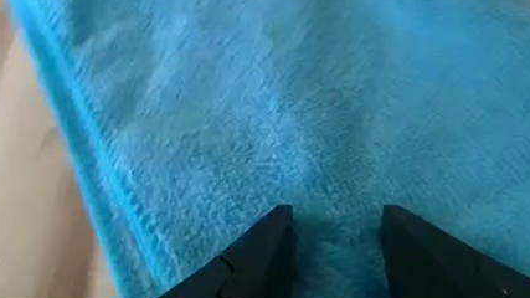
How far must you still advance to be level with the light blue towel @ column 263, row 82? Round it. Tell me briefly. Answer: Still 4 centimeters.
Which way to the light blue towel from the tool tip, left or right? Tell me briefly. Answer: Left!
